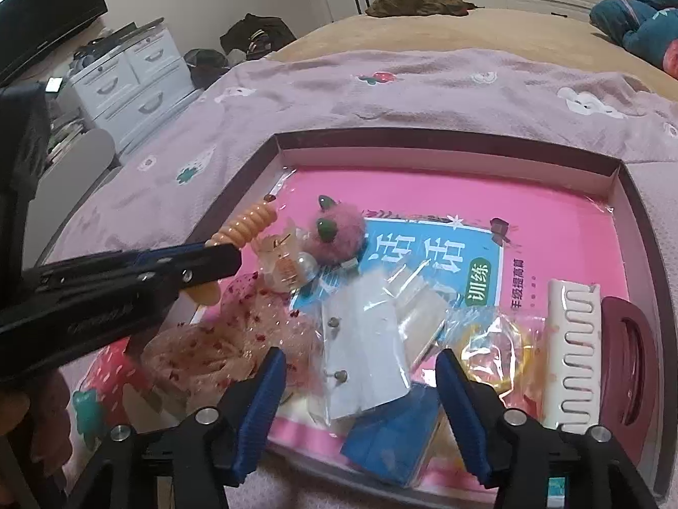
Estimate the distance between the camera and the fuzzy pink ornament seen at (x=336, y=230). 18.1 centimetres
Estimate the distance between the camera and the white comb clip seen at (x=571, y=401). 9.6 centimetres
Can I get the width of the fuzzy pink ornament seen at (x=336, y=230)? 3.3 centimetres
